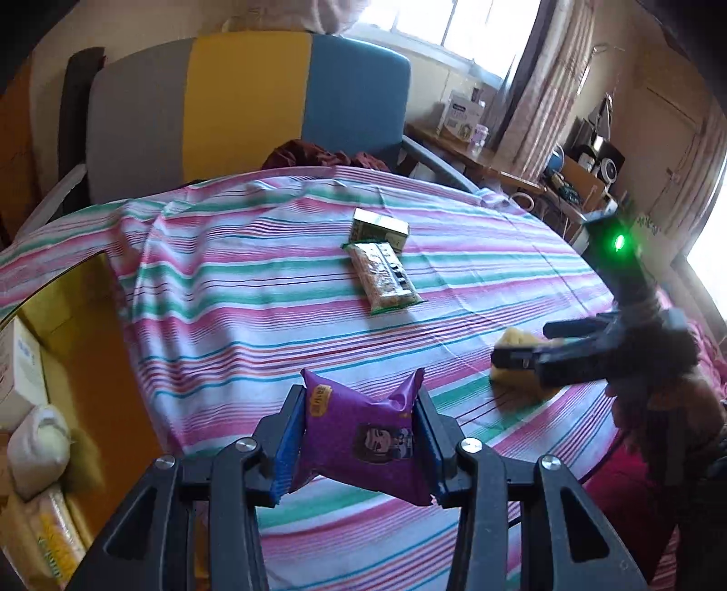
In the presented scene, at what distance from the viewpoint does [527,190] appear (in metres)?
0.968

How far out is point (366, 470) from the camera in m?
0.089

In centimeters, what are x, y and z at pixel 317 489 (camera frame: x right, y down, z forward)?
(-2.6, 11.0, 15.3)

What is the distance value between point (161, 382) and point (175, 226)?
0.722ft

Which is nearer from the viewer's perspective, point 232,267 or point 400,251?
point 232,267

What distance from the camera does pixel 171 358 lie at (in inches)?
7.40

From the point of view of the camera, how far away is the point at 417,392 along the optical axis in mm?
105

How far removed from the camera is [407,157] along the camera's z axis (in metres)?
1.188

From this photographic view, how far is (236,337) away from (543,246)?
0.639 meters

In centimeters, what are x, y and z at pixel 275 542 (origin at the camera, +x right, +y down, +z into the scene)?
(-5.0, 13.5, 12.2)

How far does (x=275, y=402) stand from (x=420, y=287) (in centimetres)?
20.7

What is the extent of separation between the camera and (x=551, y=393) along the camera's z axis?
0.759ft

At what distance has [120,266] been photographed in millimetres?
230

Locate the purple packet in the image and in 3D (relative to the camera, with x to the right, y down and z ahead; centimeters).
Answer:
(359,448), at (0.1, 4.6, 9.1)

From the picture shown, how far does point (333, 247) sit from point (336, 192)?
0.382 ft

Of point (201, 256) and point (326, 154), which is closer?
point (201, 256)

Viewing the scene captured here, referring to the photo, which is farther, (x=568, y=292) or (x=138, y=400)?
(x=568, y=292)

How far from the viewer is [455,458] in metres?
0.068
